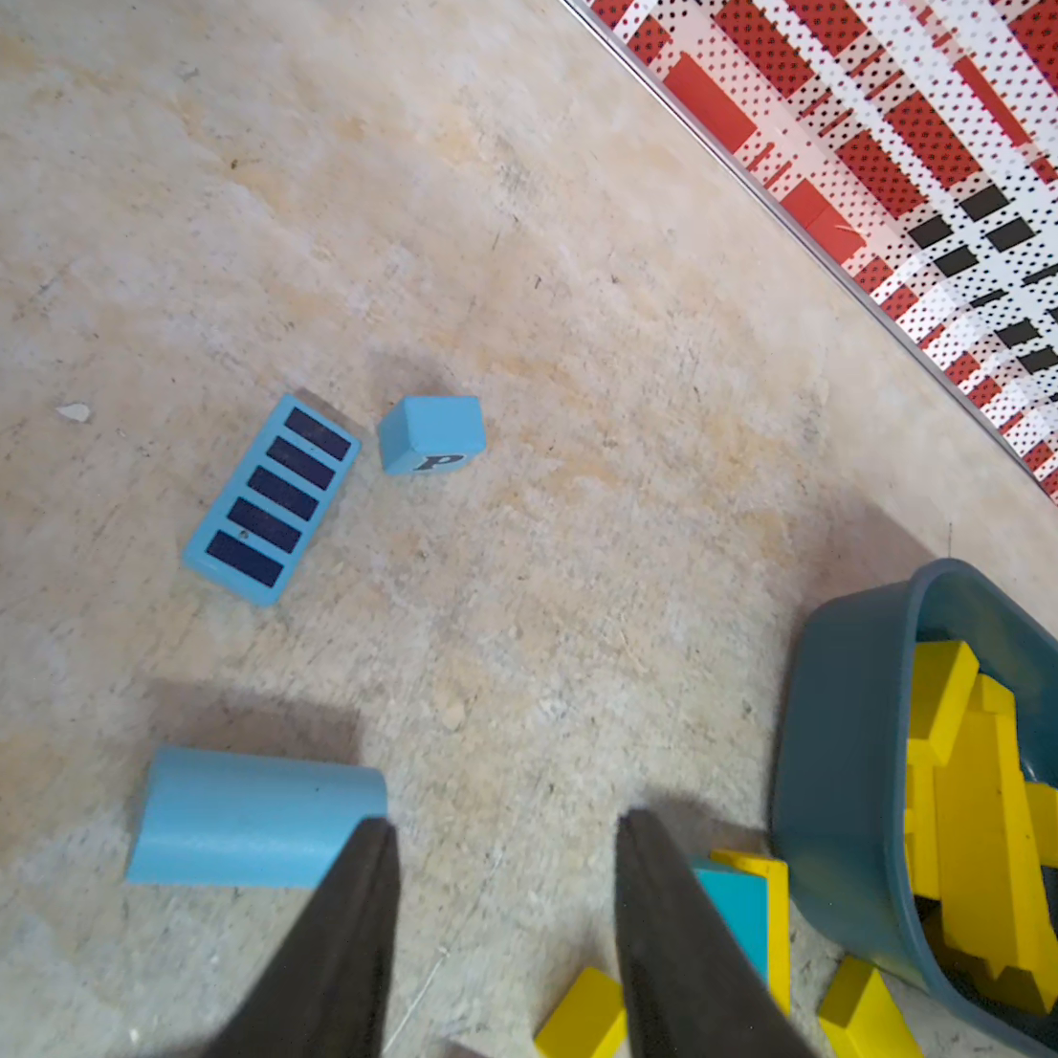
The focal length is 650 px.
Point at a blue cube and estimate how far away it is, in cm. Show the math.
Location: (432, 433)
Endpoints: (379, 438), (484, 428)
Apparent span = √((484 - 379)² + (438 - 428)²) = 105 px
True span ≈ 3.7 cm
Depth = focal length · true span / apparent span = 650 · 3.7 / 105 = 22.9 cm
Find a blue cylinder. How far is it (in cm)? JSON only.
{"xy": [248, 820], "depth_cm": 16.0}
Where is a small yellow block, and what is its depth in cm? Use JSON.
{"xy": [860, 1016], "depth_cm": 26.1}
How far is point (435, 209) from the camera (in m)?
0.275
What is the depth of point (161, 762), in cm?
15.9
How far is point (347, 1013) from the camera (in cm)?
6.9
